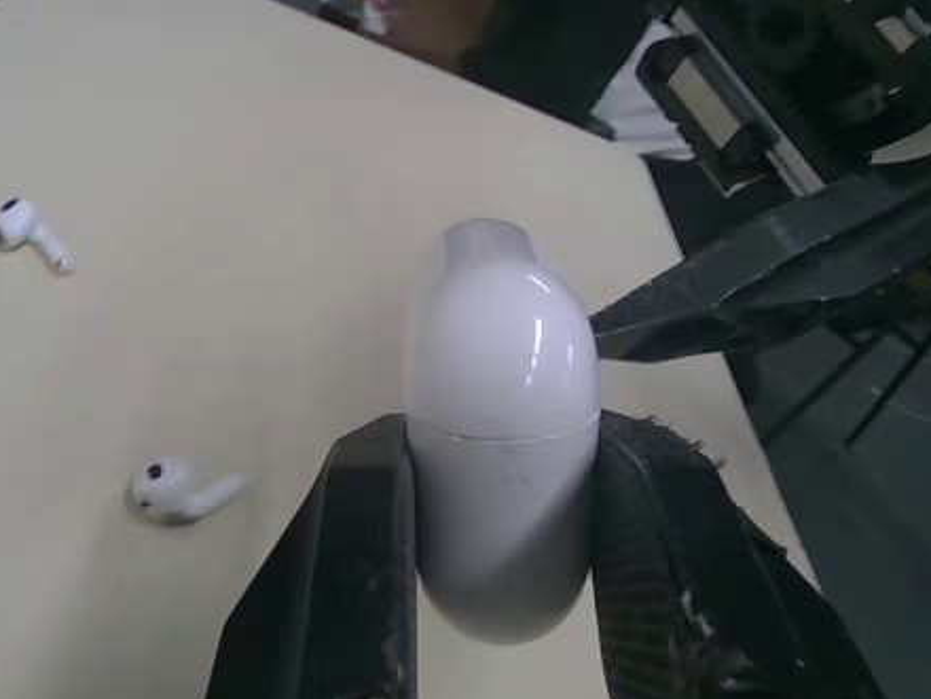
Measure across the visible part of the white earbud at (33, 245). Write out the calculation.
Actual size ≈ 2.7 cm
Edge pixels: (0, 212), (60, 272)
Apparent size = sqrt((60 - 0)^2 + (272 - 212)^2) = 85 px
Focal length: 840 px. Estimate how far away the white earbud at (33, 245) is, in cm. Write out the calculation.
Depth = focal length * actual size / apparent size = 840 * 2.7 / 85 = 26.7 cm
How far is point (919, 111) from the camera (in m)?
0.128
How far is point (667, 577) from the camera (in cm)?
6.5
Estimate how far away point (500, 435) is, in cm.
7.9
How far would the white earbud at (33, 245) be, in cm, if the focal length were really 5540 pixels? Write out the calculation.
Depth = focal length * actual size / apparent size = 5540 * 2.7 / 85 = 176.0 cm
